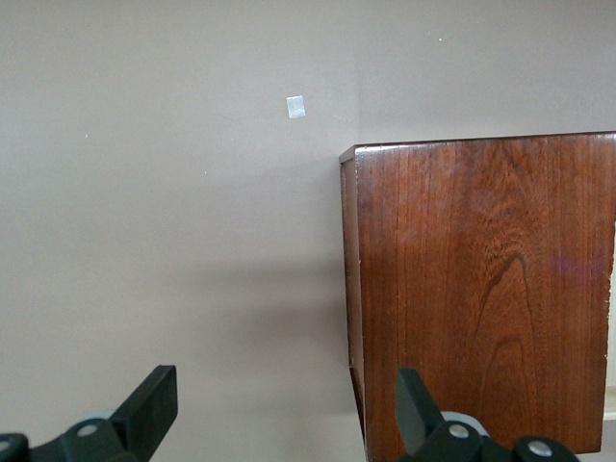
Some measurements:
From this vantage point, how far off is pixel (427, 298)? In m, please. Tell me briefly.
0.372 metres from the camera.
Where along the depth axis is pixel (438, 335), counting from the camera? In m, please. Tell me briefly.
0.378 metres.
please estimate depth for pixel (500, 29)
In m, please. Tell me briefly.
Its depth is about 0.529 metres.
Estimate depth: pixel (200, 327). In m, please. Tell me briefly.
I'd estimate 0.594 metres.
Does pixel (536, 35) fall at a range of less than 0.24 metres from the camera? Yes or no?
no
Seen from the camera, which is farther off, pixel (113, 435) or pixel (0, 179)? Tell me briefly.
That would be pixel (0, 179).
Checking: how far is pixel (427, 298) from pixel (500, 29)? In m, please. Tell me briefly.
~0.421 metres
